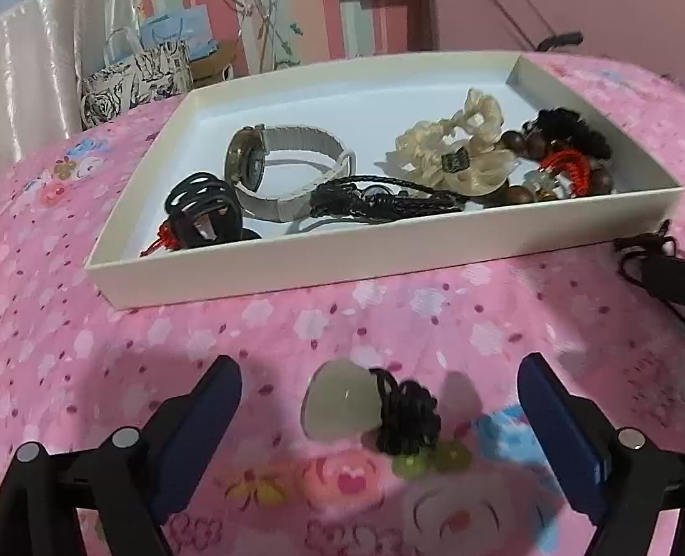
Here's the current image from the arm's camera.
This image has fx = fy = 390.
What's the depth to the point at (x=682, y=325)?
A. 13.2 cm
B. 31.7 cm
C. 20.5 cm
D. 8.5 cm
A.
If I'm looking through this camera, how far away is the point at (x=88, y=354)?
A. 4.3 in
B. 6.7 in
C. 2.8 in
B.
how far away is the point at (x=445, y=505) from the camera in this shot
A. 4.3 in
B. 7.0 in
A.
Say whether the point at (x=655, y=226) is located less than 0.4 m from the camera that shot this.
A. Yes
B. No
A.
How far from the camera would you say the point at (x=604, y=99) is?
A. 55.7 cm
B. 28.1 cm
B.
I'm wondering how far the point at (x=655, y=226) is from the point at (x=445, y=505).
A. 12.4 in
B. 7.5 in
B.
